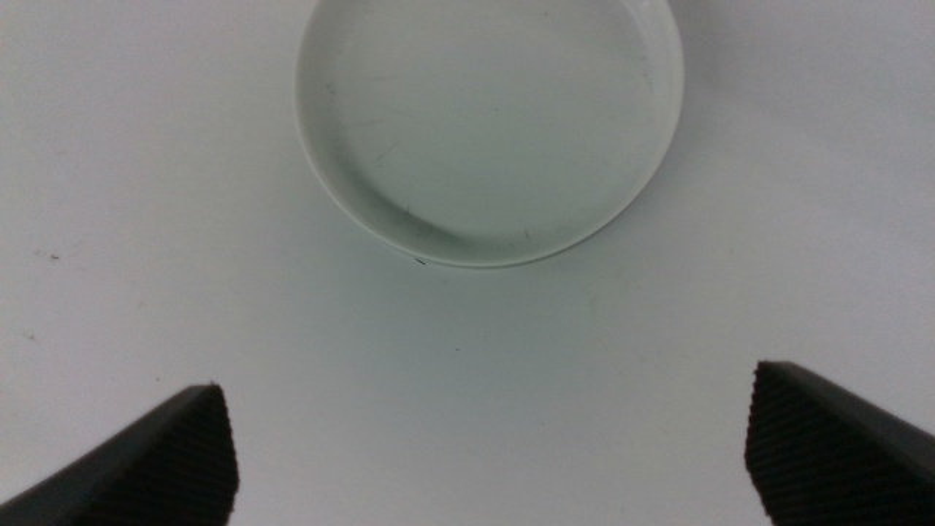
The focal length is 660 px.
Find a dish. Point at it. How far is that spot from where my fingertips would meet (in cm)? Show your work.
Where the fingertips would meet: pixel (498, 444), depth ≈ 11.9 cm
Dish: pixel (490, 123), depth ≈ 32.7 cm
Ahead = object depth − fingertip depth = 32.7 − 11.9 = 20.8 cm
Right of the fingertips ≈ 0.9 cm
Down from the fingertips ≈ -10.3 cm
Total distance = √(ahead² + right² + down²) = √(20.8² + 0.9² + (-10.3)²) = 23.2 cm
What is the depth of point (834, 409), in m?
0.095
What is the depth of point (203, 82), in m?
0.343
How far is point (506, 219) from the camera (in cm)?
31.7
